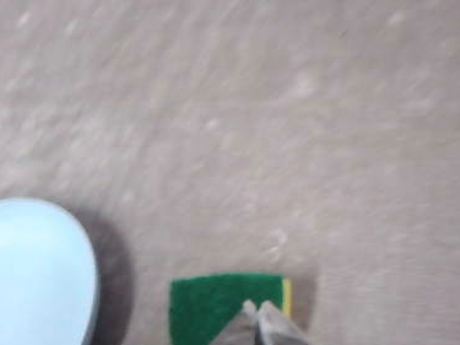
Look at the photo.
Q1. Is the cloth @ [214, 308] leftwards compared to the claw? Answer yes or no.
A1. yes

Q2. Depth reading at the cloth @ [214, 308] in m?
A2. About 0.299 metres.

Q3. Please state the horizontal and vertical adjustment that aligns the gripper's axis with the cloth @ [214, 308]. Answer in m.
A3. Left: 0.024 metres, down: 0.083 metres.

